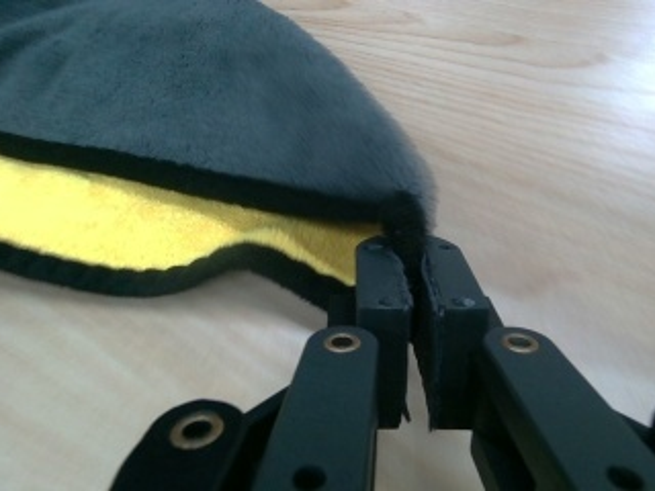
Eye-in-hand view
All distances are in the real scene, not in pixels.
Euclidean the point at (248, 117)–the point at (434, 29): 3.7 inches
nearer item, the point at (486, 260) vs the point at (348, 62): The point at (486, 260)
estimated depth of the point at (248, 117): 6.6 inches
